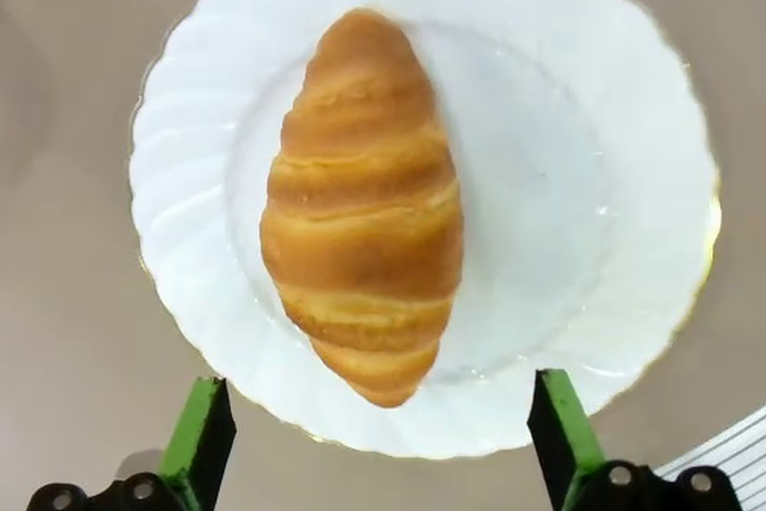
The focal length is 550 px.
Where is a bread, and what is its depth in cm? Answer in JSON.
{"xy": [363, 203], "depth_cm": 15.9}
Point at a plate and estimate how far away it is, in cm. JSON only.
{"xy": [554, 165], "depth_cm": 18.0}
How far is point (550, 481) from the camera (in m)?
0.118
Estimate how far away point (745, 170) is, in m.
0.171
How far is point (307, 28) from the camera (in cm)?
17.2
